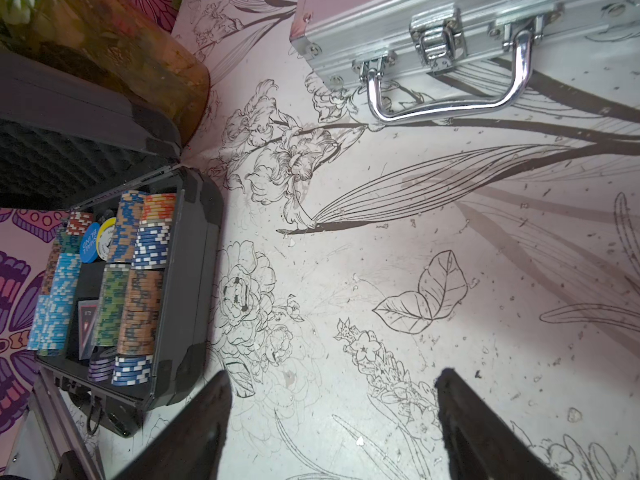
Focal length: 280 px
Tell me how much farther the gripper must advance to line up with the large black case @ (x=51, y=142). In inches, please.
8.0

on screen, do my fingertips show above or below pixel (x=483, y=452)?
Above

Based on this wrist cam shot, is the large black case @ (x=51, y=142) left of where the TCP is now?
Yes

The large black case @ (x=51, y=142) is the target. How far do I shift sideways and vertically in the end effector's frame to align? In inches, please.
left 10.5 / up 1.6

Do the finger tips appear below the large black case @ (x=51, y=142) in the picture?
Yes

